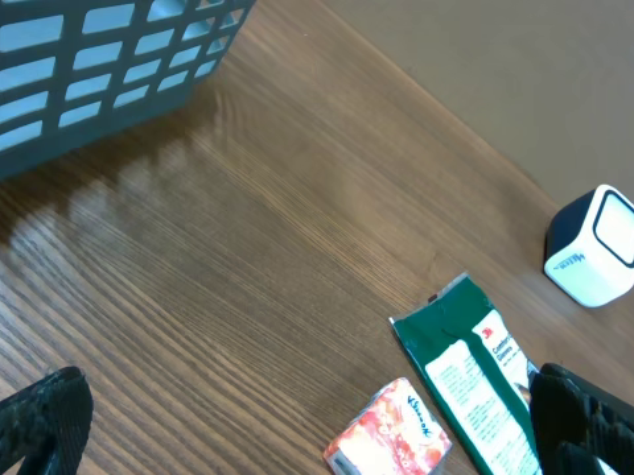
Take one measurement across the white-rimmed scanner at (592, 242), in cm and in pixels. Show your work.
True size ≈ 11.7 cm
Endpoints: (561, 211), (633, 282)
Size in pixels = √((633 − 561)² + (282 − 211)²) = 101 px
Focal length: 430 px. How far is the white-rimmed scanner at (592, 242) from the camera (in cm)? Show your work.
Distance from the camera = focal length × true size ÷ size in pixels = 430 × 11.7 ÷ 101 = 49.8 cm
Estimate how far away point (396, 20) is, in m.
0.58
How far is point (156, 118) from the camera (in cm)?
33.9
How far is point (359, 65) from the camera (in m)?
0.55
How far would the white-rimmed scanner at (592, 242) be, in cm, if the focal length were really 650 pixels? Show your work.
Distance from the camera = focal length × true size ÷ size in pixels = 650 × 11.7 ÷ 101 = 75.3 cm
